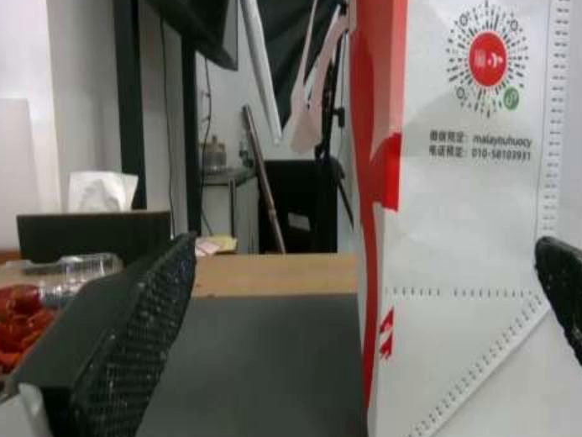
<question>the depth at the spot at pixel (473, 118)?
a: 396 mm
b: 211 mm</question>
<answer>b: 211 mm</answer>
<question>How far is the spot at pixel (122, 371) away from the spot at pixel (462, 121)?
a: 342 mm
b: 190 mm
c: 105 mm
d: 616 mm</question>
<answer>b: 190 mm</answer>
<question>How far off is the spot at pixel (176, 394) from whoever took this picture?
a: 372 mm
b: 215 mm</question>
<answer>a: 372 mm</answer>
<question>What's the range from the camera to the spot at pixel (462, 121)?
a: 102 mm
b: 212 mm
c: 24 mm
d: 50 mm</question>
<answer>b: 212 mm</answer>
